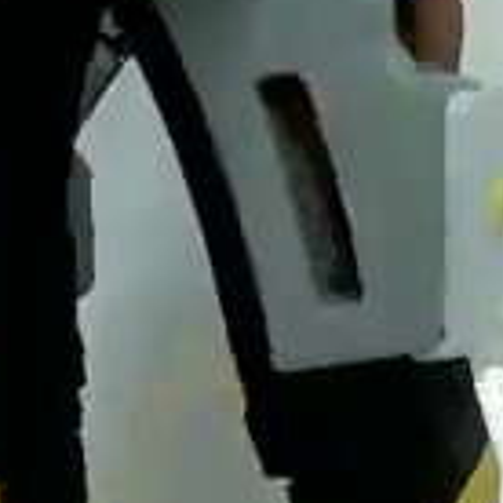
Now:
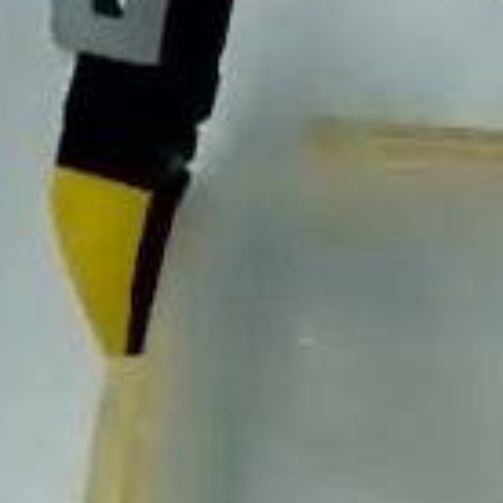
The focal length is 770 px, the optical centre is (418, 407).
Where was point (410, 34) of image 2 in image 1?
out of view
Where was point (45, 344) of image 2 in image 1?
hidden
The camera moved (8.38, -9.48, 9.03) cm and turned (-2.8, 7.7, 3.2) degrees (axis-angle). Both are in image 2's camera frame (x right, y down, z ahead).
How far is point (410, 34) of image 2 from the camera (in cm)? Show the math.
In image 1: out of view, so can't triangulate
Depth by eye ≈ 29.2 cm
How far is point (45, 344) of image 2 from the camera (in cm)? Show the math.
In image 1: hidden, so can't triangulate
Depth by eye ≈ 21.2 cm
